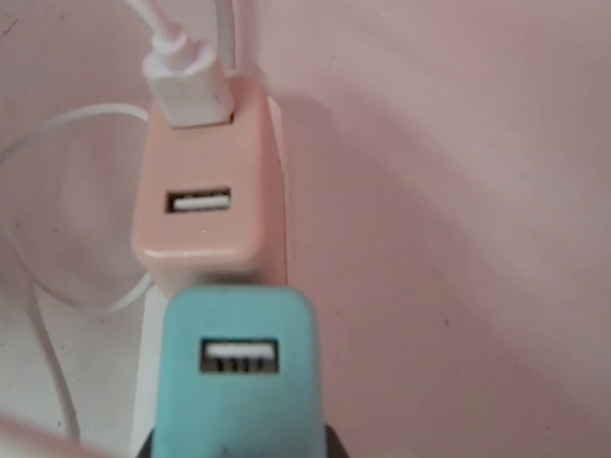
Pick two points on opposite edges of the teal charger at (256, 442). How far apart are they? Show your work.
True size: about 2.7 cm
Opposite edges: (152, 442), (325, 442)
Apparent size = 325 - 152 = 173 px
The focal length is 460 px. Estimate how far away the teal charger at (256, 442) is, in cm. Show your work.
Distance = focal length * true size / apparent size = 460 * 2.7 / 173 = 7.2 cm
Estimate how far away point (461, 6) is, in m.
0.190
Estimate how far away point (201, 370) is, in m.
0.076
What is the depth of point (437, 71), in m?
0.177
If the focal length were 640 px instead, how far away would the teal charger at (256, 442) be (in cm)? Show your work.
Distance = focal length * true size / apparent size = 640 * 2.7 / 173 = 10.0 cm
